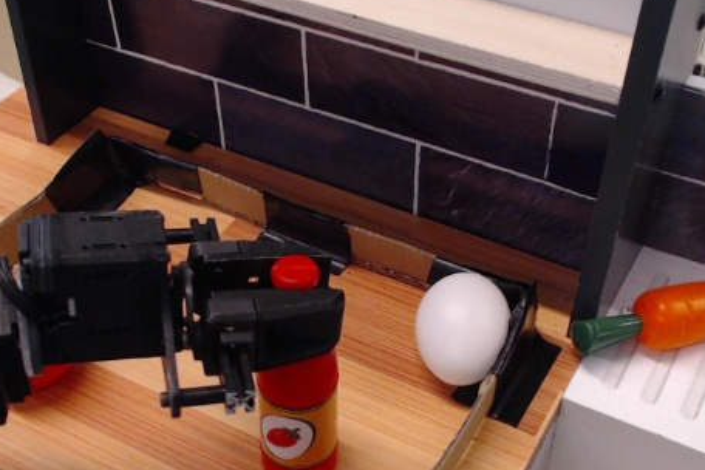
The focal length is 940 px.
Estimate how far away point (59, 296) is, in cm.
30.5
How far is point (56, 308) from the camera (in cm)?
30.8
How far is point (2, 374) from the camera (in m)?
0.33
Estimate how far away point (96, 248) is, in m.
0.30
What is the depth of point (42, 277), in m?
0.30
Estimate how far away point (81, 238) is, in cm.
30.7
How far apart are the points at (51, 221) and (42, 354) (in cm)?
4.5
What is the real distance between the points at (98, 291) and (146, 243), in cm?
2.2
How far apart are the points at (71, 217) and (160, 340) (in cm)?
5.1
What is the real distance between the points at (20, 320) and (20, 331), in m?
0.006
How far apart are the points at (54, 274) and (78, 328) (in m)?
0.02
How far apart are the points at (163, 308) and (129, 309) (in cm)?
1.4
